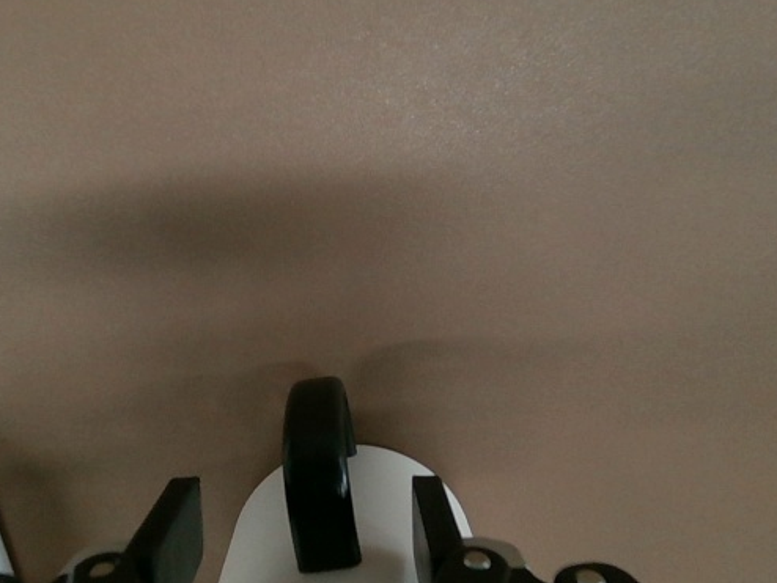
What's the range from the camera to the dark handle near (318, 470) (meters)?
Approximately 0.150m.
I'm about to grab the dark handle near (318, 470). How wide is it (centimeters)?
1.6cm, roughly.
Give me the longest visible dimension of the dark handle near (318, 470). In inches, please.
2.1in end to end.
